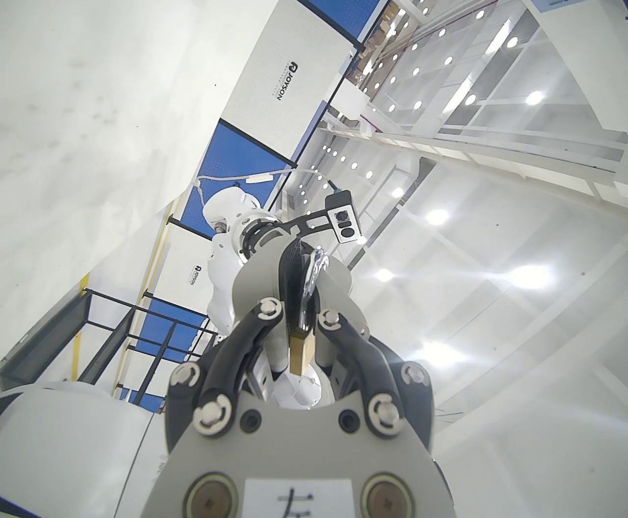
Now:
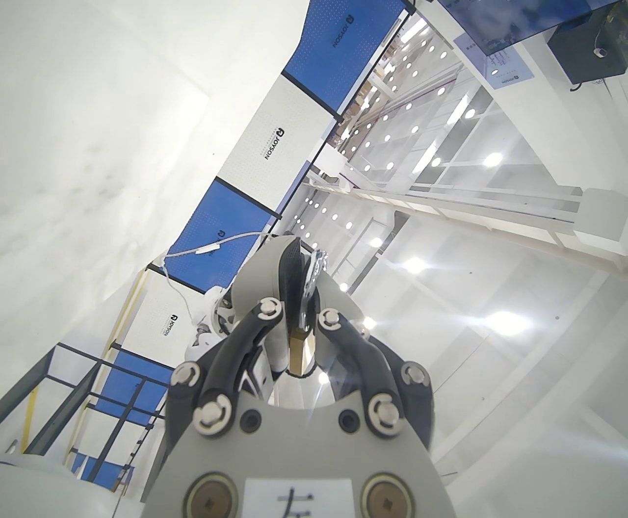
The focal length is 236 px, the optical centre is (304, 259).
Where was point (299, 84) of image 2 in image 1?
[312, 6]
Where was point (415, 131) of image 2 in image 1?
[449, 63]
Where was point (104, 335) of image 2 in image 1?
[136, 285]
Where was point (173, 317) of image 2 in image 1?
[197, 268]
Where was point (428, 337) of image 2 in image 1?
[444, 289]
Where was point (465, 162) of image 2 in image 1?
[504, 100]
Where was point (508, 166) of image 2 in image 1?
[551, 106]
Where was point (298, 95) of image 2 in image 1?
[313, 22]
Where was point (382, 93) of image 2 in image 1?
[411, 17]
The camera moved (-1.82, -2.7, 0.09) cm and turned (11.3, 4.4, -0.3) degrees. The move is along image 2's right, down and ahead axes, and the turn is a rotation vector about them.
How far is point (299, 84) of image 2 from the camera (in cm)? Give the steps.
Match in image 1: (312, 6)
Lens distortion: too large to triangulate
Depth ≈ 256.7 cm
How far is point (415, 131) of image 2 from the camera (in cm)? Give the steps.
Match in image 1: (449, 63)
Lens distortion: too large to triangulate
Depth ≈ 547.3 cm
